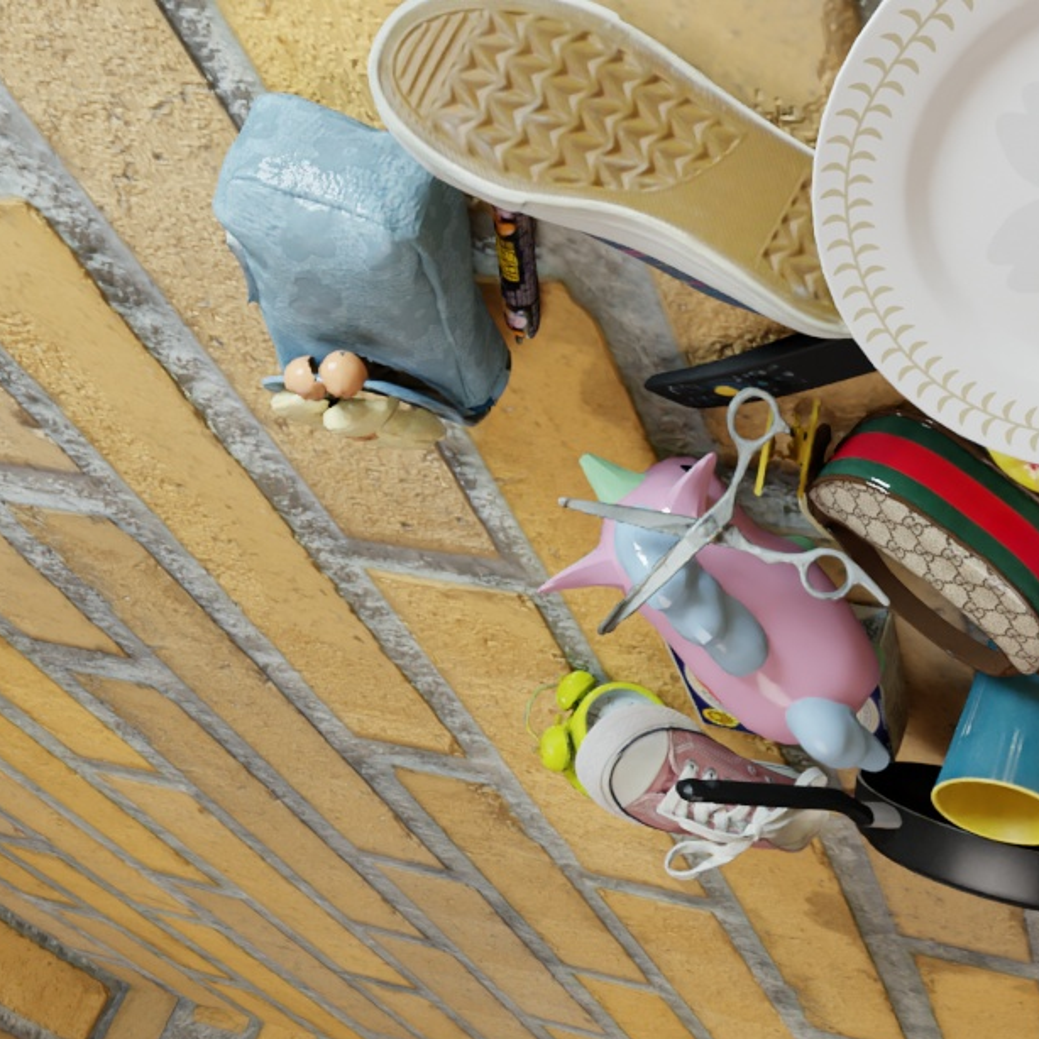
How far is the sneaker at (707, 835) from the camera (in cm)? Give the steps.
Edges: (579, 746), (809, 844)
True span across the view ≈ 18.0 cm
Span in the image = √((809 - 579)² + (844 - 746)²) = 250 px
Focal length ≈ 1550 px
Depth = focal length · true span / span in the image = 1550 · 18.0 / 250 = 111.6 cm
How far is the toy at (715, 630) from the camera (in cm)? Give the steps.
Edges: (580, 462), (881, 703)
True span across the view ≈ 21.0 cm
Span in the image = √((881 - 580)² + (703 - 462)²) = 386 px
Depth = focal length · true span / span in the image = 1550 · 21.0 / 386 = 84.3 cm
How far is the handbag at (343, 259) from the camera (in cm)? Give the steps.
Edges: (261, 96), (479, 420)
True span across the view ≈ 18.7 cm
Span in the image = √((479 - 261)² + (420 - 96)²) = 391 px
Depth = focal length · true span / span in the image = 1550 · 18.7 / 391 = 74.1 cm
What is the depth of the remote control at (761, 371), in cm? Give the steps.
Edges: (658, 395), (855, 342)
True span across the view ≈ 10.0 cm
Span in the image = √((855 - 658)² + (395 - 342)²) = 204 px
Depth = focal length · true span / span in the image = 1550 · 10.0 / 204 = 76.0 cm
